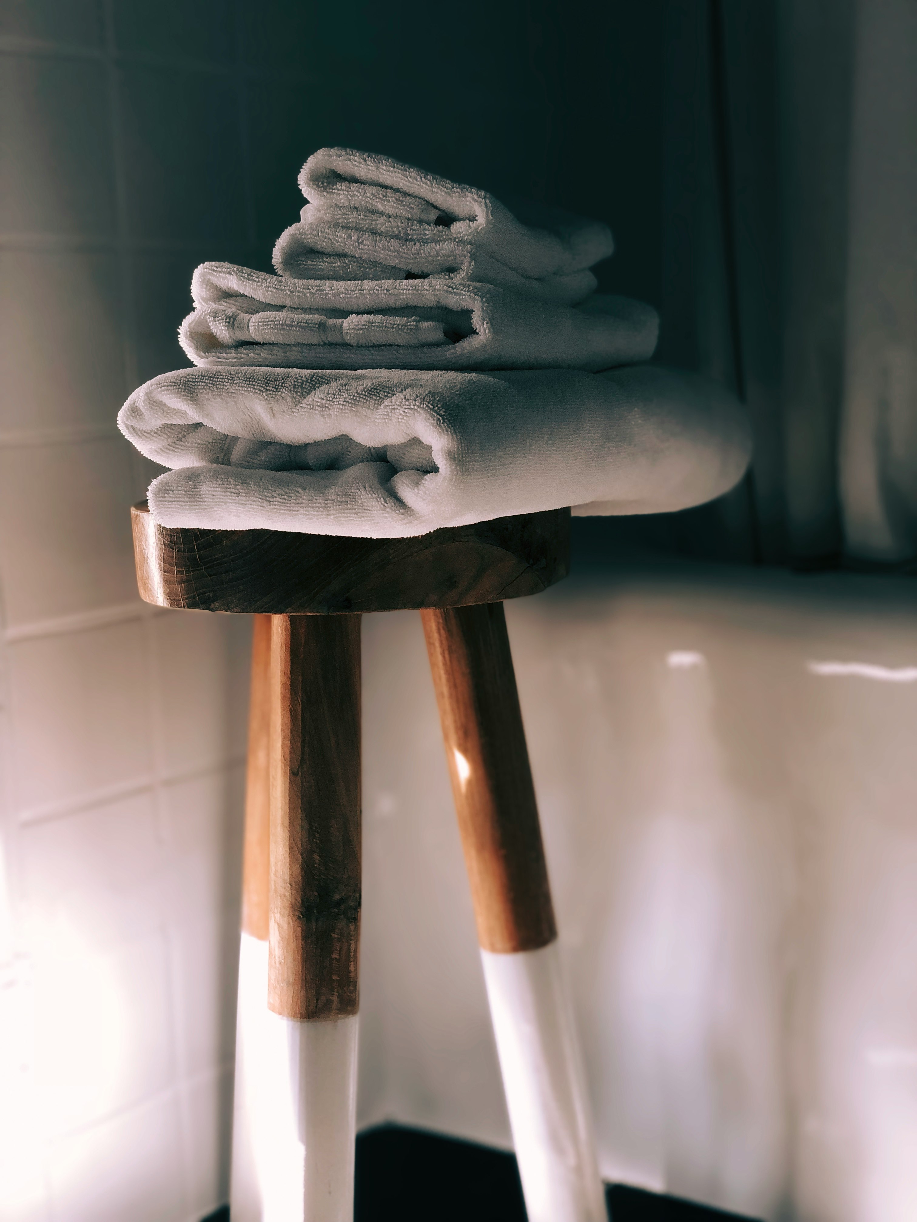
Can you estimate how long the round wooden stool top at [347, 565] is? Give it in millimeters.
approximately 293 mm
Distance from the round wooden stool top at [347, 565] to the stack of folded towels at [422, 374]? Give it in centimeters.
approximately 13.8 cm
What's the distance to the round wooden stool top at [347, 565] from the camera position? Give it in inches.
approximately 45.1 in
